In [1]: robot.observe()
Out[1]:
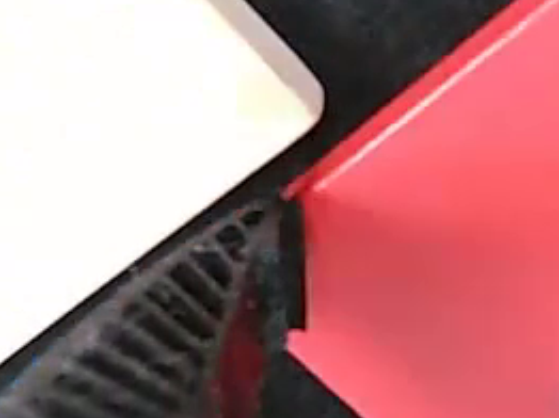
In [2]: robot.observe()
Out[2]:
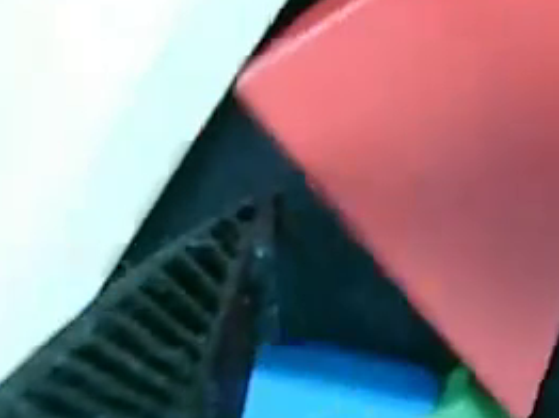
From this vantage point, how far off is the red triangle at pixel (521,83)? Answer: It's about 11.5cm away.
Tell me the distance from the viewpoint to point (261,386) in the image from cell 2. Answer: Depth: 15.0cm.
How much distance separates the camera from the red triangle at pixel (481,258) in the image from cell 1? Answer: It's roughly 13.0cm from the lens.
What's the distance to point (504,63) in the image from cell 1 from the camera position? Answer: 11.5cm or so.
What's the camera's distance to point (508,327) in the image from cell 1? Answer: Its depth is about 13.6cm.
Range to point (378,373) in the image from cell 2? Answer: That's 15.1cm.
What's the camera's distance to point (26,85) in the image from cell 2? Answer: The depth is 12.9cm.
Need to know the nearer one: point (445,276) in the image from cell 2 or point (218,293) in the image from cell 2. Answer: point (218,293) in the image from cell 2
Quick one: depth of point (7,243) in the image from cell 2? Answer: Close to 14.4cm.
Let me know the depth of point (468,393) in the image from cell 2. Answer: Maybe 14.9cm.
